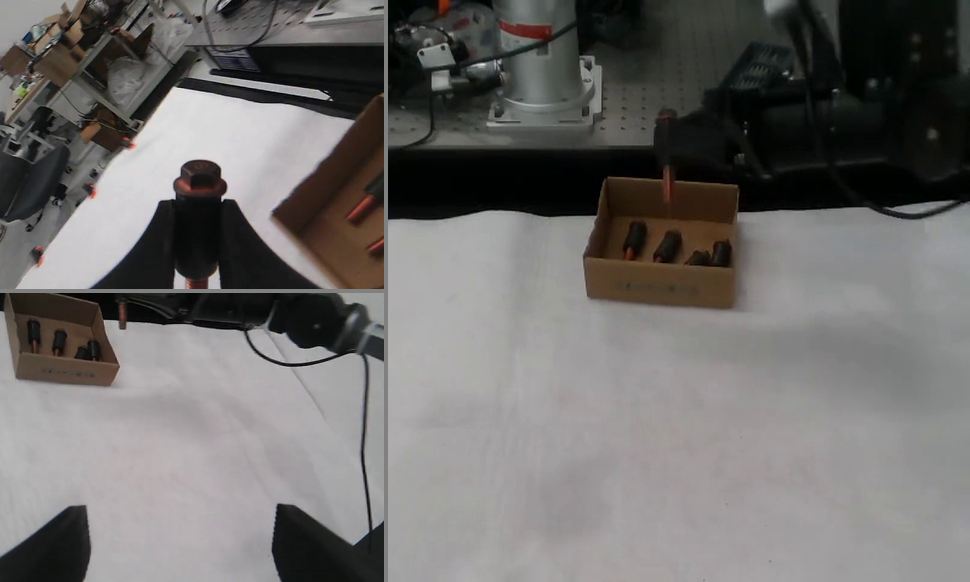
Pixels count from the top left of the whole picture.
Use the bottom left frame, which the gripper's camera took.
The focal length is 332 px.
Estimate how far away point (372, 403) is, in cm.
77.4
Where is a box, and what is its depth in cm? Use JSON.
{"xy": [63, 373], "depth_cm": 50.5}
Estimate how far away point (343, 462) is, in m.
0.782
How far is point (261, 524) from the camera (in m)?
0.556
